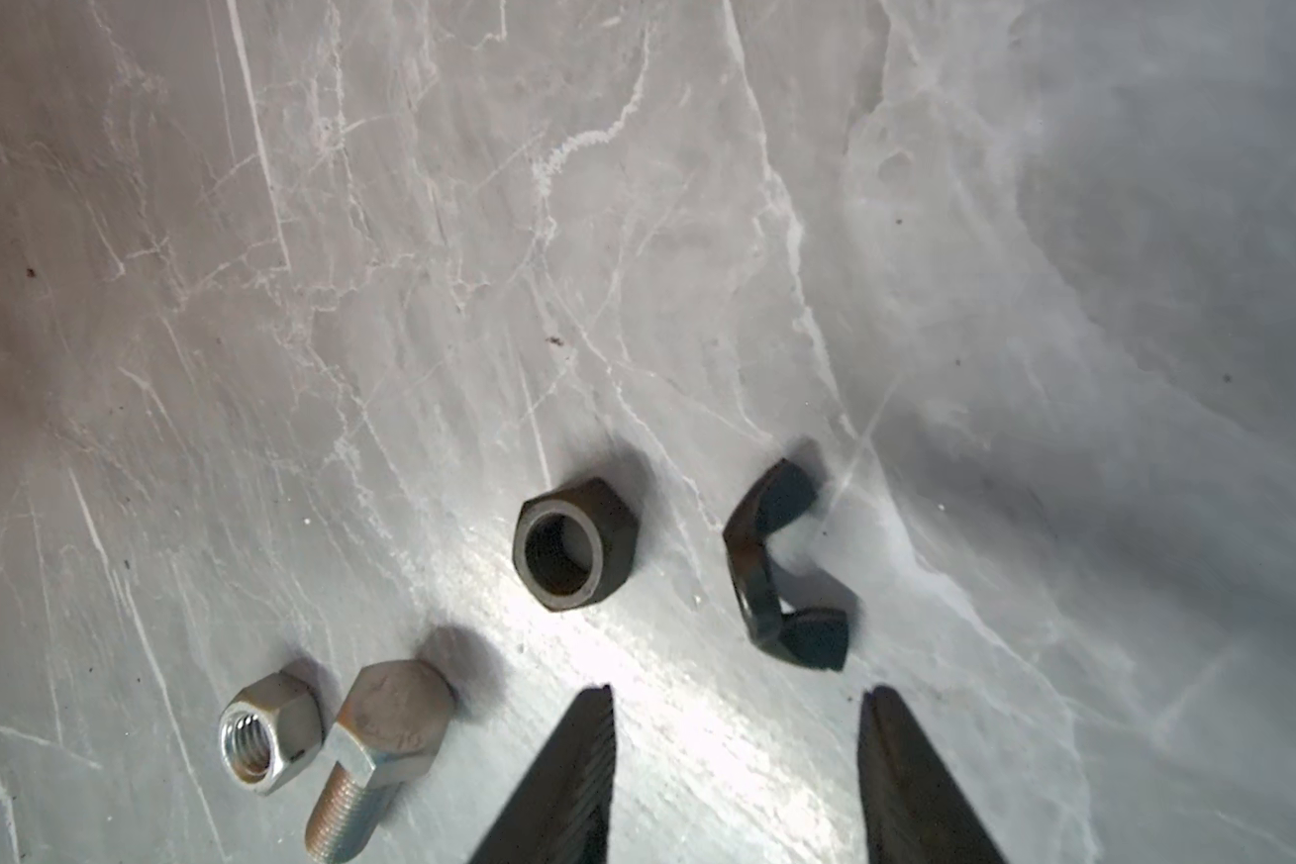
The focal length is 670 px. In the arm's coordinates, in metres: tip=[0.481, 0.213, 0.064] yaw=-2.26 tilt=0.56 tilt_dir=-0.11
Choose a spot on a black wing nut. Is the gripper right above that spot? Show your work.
Black wing nut: pixel (750, 575)
Where the gripper would land: (789, 621)
Gap right in the image ≈ -0.007 m
Gap up in the image ≈ 0.008 m
Image right, in the arm's axes = (cos(yaw), sin(yaw)) = (cos(-2.26), sin(-2.26)) = (-0.636, -0.772)
Image up, in the arm's axes = (-sin(yaw), cos(yaw)) = (0.772, -0.636)
Move = gap right * image right + gap up * image up = -0.007 * (-0.636, -0.772) + 0.008 * (0.772, -0.636) = (0.011, 0.000) m
New position = tip + move = (0.481, 0.213) + (0.011, 0.000) = (0.492, 0.213) m
Distance to move = sqrt(0.011^2 + 0.000^2) = 0.011 m
Lined up (within 0.02 m)? 0.011 < 0.02, so yes
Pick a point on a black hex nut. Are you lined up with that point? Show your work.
Black hex nut: pixel (573, 545)
Where the gripper would land: (789, 621)
Gap right in the image ≈ -0.053 m
Gap up in the image ≈ 0.007 m
Image right, in the arm's axes = (cos(yaw), sin(yaw)) = (cos(-2.26), sin(-2.26)) = (-0.636, -0.772)
Image up, in the arm's axes = (-sin(yaw), cos(yaw)) = (0.772, -0.636)
Move = gap right * image right + gap up * image up = -0.053 * (-0.636, -0.772) + 0.007 * (0.772, -0.636) = (0.039, 0.036) m
New position = tip + move = (0.481, 0.213) + (0.039, 0.036) = (0.520, 0.249) m
Distance to move = sqrt(0.039^2 + 0.036^2) = 0.053 m
Lined up (within 0.02 m)? 0.053 >= 0.02, so no
